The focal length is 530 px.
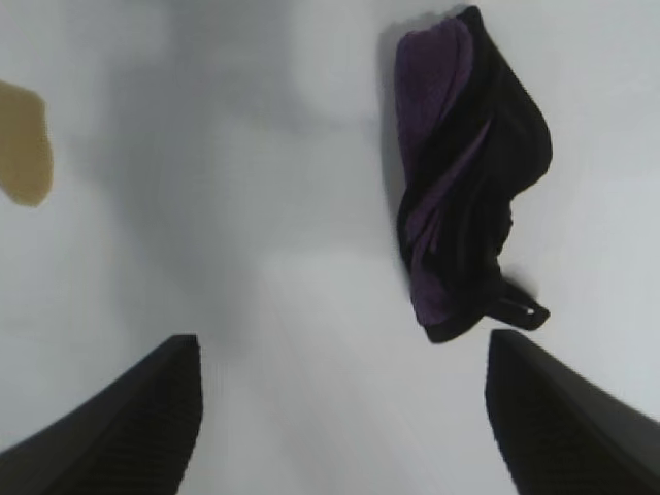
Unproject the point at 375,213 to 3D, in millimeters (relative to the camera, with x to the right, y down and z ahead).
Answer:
(19, -10, 238)

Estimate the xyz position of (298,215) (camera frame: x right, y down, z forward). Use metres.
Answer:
(-0.016, -0.010, 0.247)

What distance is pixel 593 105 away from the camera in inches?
8.14

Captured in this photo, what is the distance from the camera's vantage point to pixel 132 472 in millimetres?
85

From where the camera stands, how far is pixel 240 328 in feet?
0.88

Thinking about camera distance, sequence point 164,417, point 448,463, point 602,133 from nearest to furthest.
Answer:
point 164,417
point 602,133
point 448,463

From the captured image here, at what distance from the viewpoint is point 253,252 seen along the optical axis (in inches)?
10.14

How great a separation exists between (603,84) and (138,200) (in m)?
0.21

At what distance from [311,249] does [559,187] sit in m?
0.11

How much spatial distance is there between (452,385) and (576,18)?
16.2 centimetres

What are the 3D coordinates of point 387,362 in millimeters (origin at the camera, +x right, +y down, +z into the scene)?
(25, 60, 251)

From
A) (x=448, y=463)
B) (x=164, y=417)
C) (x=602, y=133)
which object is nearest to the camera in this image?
(x=164, y=417)

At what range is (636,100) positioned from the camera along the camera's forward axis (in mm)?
203

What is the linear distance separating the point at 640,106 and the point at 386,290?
125 millimetres

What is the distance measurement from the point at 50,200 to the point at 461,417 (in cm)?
23.5

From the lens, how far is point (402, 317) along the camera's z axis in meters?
0.24

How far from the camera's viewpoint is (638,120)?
20.4 centimetres

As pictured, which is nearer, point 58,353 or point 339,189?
point 339,189

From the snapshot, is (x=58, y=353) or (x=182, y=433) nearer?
(x=182, y=433)

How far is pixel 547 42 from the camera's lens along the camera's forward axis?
0.21 meters

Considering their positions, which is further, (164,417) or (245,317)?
(245,317)

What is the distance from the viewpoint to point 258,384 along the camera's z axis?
27.2 centimetres

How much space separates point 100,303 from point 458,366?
18.9 centimetres
